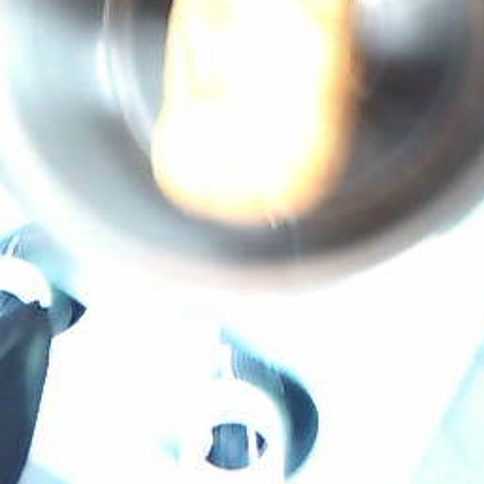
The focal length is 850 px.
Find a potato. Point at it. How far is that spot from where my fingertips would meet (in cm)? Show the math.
Where the fingertips would meet: at (292, 325), depth ~ 12.3 cm
Potato: at (257, 32), depth ~ 20.1 cm
Forward = object depth - fingertip depth = 20.1 - 12.3 = 7.8 cm
Right of the fingertips ~ -0.8 cm
Down from the fingertips ~ -5.1 cm
Straight-line distance = sqrt(forward**2 + right**2 + down**2) = sqrt(7.8**2 + (-0.8)**2 + (-5.1)**2) = 9.4 cm
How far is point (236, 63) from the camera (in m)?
0.204
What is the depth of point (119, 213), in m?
0.218
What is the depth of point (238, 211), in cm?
21.2
